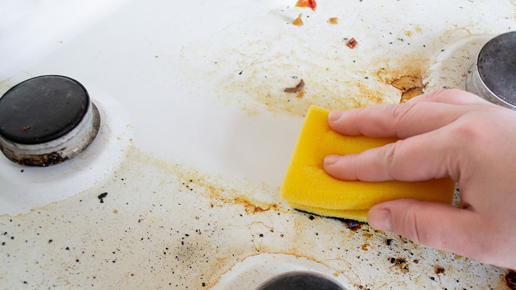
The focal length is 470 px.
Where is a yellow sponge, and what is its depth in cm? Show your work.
Position in the image: (338, 192)
Edge pixels: (289, 162), (449, 204)
Span in pixels = sqrt((449 - 289)**2 + (204 - 162)**2) = 165 px
Physical span ~ 8.8 cm
Distance = focal length * physical span / span in pixels = 470 * 8.8 / 165 = 25.1 cm
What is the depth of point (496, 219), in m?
0.205
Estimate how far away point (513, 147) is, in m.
0.208
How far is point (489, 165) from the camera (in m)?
0.208
